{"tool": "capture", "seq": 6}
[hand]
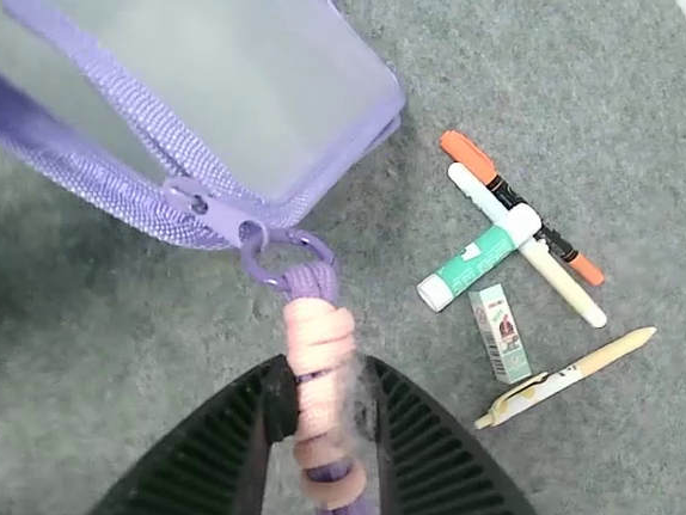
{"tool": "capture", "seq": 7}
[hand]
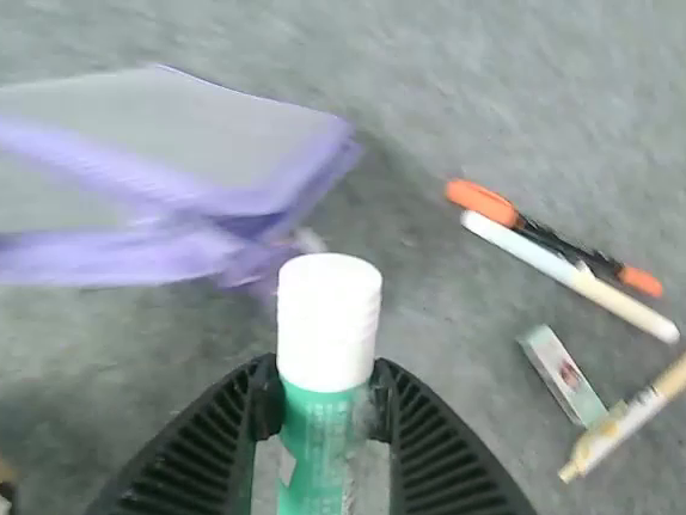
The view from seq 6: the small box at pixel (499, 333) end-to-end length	5.8 centimeters.
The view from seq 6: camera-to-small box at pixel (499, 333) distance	31.8 centimeters.
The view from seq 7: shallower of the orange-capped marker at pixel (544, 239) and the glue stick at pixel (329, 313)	The glue stick.
